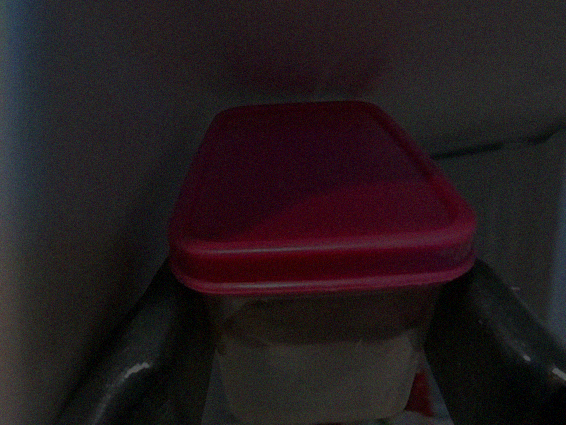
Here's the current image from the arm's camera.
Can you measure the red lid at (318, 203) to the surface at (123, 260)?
4.1 centimetres
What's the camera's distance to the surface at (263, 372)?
8.3 centimetres
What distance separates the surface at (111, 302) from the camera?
6.9 centimetres
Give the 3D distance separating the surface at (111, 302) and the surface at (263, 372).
3.8 centimetres
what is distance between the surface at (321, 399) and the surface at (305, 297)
4.3 centimetres
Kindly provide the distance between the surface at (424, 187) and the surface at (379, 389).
5.1 centimetres
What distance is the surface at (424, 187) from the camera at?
7.4 centimetres
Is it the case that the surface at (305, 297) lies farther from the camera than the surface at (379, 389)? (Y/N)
N
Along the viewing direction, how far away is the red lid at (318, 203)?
6.9 centimetres
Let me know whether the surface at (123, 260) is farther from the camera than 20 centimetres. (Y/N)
N
